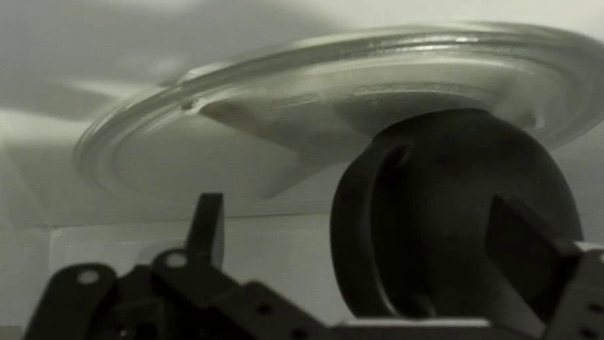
[INFO] measured depth of the spot at (131, 314) (cm): 11.0
[INFO] camera depth of the spot at (320, 130) (cm): 23.5
[INFO] lens-to-spot at (157, 85) distance (cm): 16.9
[INFO] closest between the spot at (177, 200) and the spot at (107, 275): spot at (107, 275)
[INFO] measured depth of the spot at (132, 105) (cm): 17.8
[INFO] the spot at (387, 236) depth (from camera) (cm): 20.1
